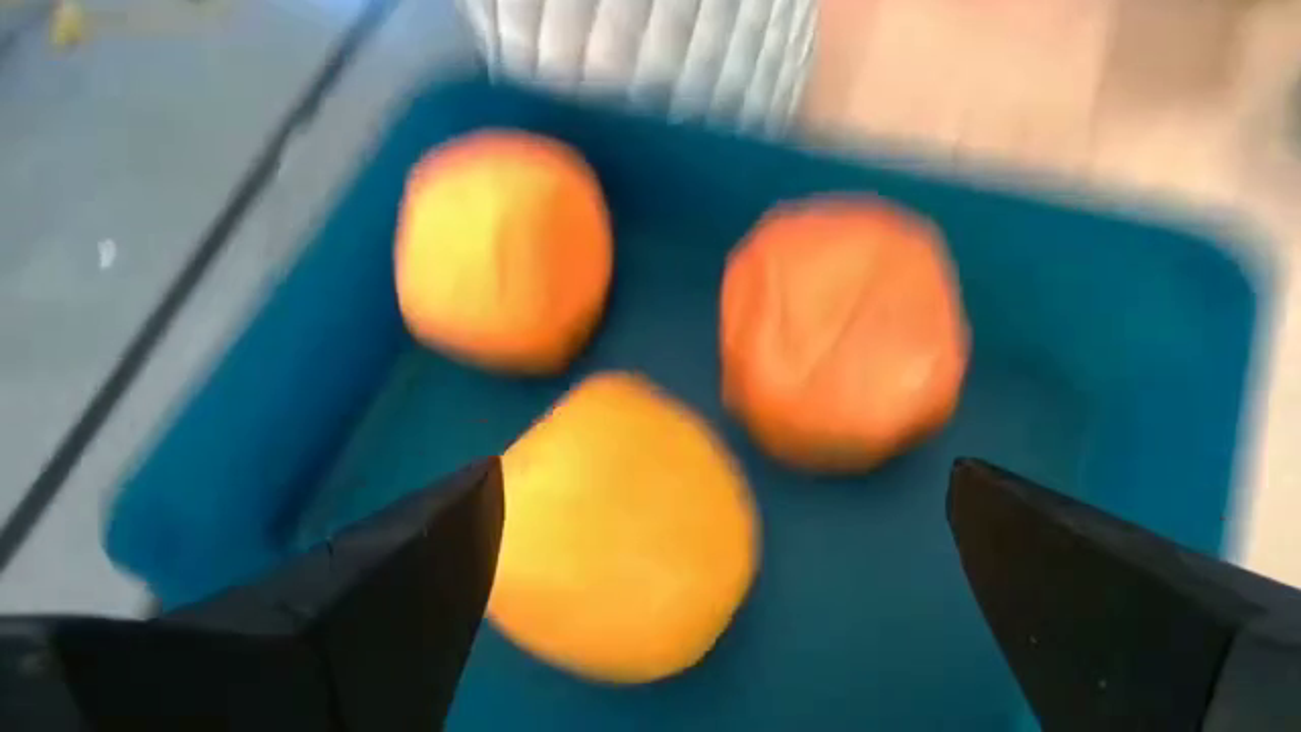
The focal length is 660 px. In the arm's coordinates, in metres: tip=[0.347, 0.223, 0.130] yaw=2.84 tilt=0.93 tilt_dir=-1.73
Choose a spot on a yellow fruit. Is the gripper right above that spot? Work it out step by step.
Yellow fruit: pixel (631, 537)
Spot straight below the gripper: (748, 592)
Offset right in the image ≈ -0.025 m
Offset up in the image ≈ 0.008 m
Image right, in the arm's axes = (cos(yaw), sin(yaw)) = (cos(2.84), sin(2.84)) = (-0.955, 0.297)
Image up, in the arm's axes = (-sin(yaw), cos(yaw)) = (-0.297, -0.955)
Move = offset right × image right + offset up × image up = -0.025 × (-0.955, 0.297) + 0.008 × (-0.297, -0.955) = (0.021, -0.015) m
New position = tip + move = (0.347, 0.223) + (0.021, -0.015) = (0.368, 0.208) m
Distance to move = √(0.021² + (-0.015)²) = 0.026 m
Lined up (within 0.02 m)? 0.026 ≥ 0.02, so no
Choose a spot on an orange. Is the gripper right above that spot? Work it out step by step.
Orange: pixel (503, 255)
Spot straight below the gripper: (748, 592)
Offset right in the image ≈ -0.067 m
Offset up in the image ≈ 0.098 m
Image right, in the arm's axes = (cos(yaw), sin(yaw)) = (cos(2.84), sin(2.84)) = (-0.955, 0.297)
Image up, in the arm's axes = (-sin(yaw), cos(yaw)) = (-0.297, -0.955)
Move = offset right × image right + offset up × image up = -0.067 × (-0.955, 0.297) + 0.098 × (-0.297, -0.955) = (0.035, -0.113) m
New position = tip + move = (0.347, 0.223) + (0.035, -0.113) = (0.382, 0.110) m
Distance to move = √(0.035² + (-0.113)²) = 0.118 m
Lined up (within 0.02 m)? 0.118 ≥ 0.02, so no
